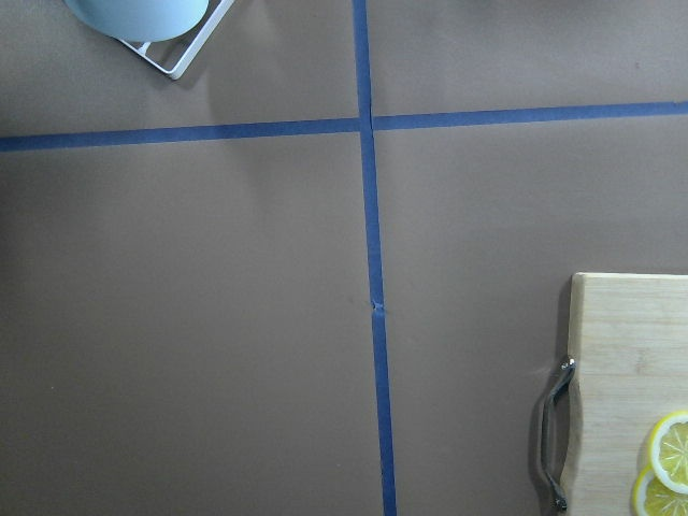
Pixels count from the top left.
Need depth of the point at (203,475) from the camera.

0.375 meters

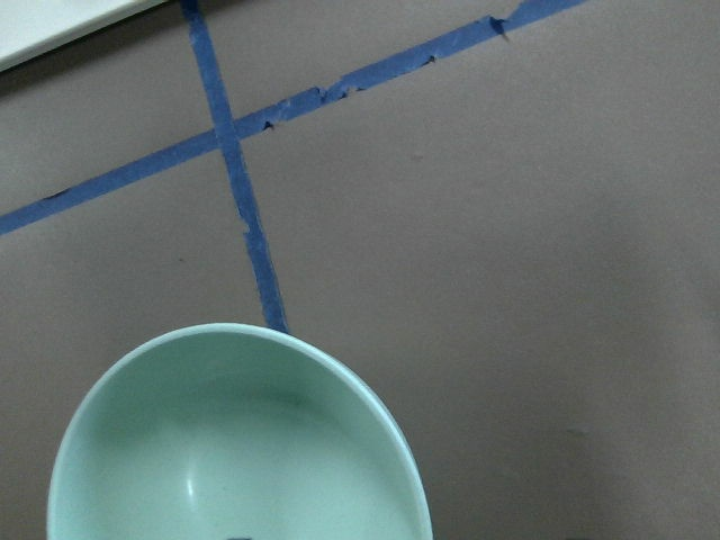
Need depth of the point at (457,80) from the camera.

0.216 meters

